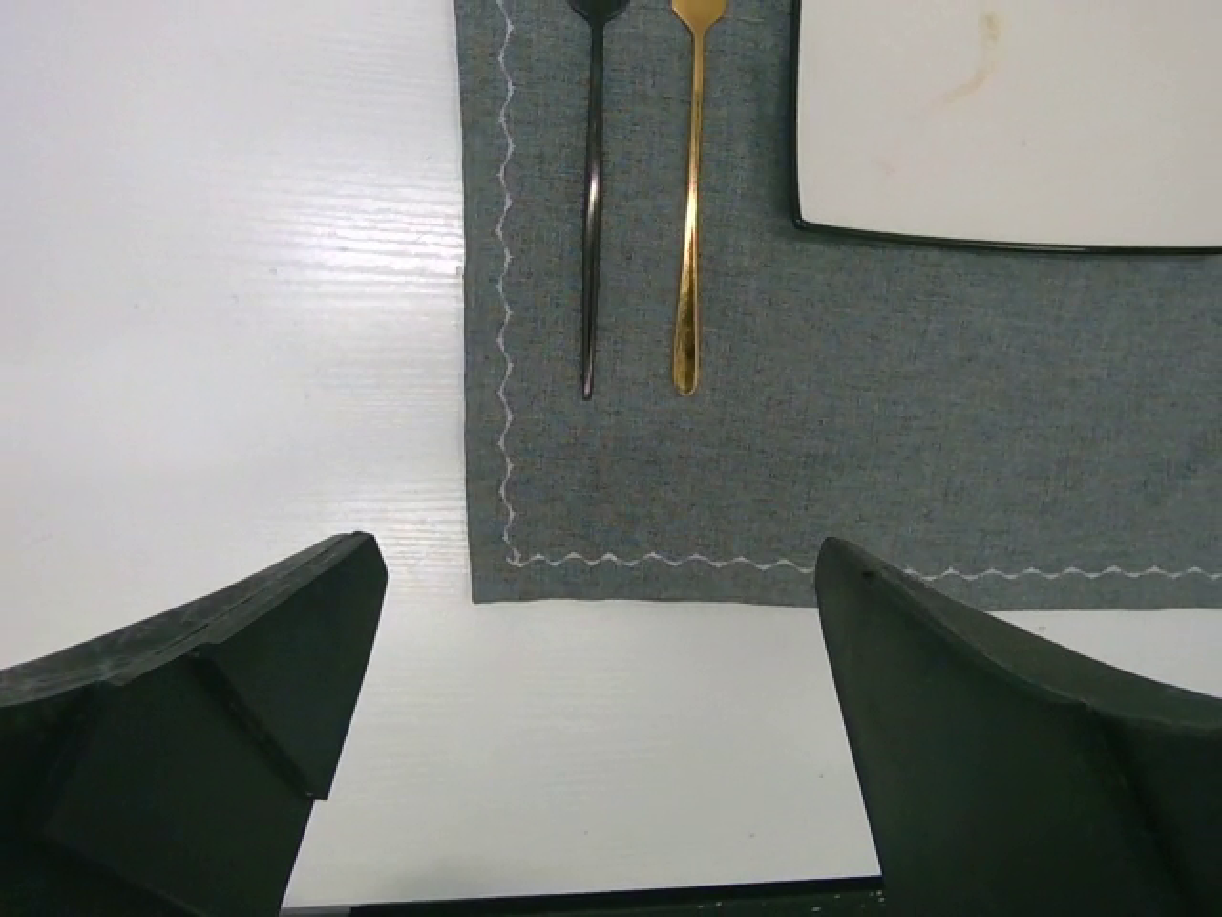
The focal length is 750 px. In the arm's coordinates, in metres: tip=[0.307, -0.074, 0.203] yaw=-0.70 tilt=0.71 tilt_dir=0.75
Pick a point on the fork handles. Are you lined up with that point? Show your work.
Fork handles: pixel (684, 287)
Where the gripper would land if lowered straight down: (570, 421)
Error right in the image: about 0.051 m
Error up in the image: about 0.060 m
Image right, in the arm's axes = (cos(yaw), sin(yaw)) = (cos(-0.70), sin(-0.70)) = (0.765, -0.644)
Image up, in the arm's axes = (-sin(yaw), cos(yaw)) = (0.644, 0.765)
Move = error right * image right + error up * image up = 0.051 * (0.765, -0.644) + 0.060 * (0.644, 0.765) = (0.078, 0.013) m
New position = tip + move = (0.307, -0.074) + (0.078, 0.013) = (0.385, -0.061) m
Length of the move = sqrt(0.078^2 + 0.013^2) = 0.079 m
Lined up (within 0.02 m)? 0.079 >= 0.02, so no
